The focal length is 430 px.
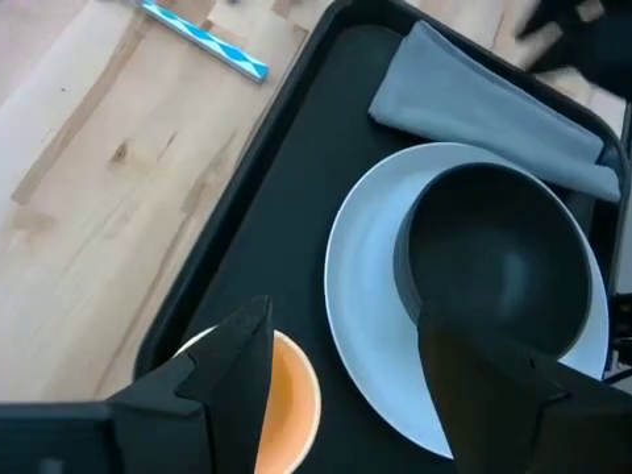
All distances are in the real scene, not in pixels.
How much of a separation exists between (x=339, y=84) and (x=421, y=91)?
3.52 inches

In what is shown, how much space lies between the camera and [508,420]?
0.067m

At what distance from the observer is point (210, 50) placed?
1.323 feet

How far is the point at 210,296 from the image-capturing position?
341mm

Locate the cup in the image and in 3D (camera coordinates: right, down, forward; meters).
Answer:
(292, 394), at (-0.015, 0.100, 0.270)

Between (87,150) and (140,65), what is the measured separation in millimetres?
95

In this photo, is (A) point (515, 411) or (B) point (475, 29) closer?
(A) point (515, 411)

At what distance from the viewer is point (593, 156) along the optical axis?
1.564 ft

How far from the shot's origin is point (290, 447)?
0.252 m

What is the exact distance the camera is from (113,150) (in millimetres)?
353

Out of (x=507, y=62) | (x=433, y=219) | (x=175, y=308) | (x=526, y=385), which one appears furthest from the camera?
(x=507, y=62)

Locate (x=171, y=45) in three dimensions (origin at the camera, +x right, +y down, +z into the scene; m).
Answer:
(-0.135, -0.179, 0.396)

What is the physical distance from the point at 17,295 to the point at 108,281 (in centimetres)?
6.2

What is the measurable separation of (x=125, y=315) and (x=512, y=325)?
1.080 feet

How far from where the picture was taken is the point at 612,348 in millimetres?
422

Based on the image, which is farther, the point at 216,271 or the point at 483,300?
the point at 483,300

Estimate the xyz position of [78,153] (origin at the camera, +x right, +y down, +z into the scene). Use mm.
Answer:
(-195, -69, 344)

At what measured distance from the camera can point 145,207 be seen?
0.348 m
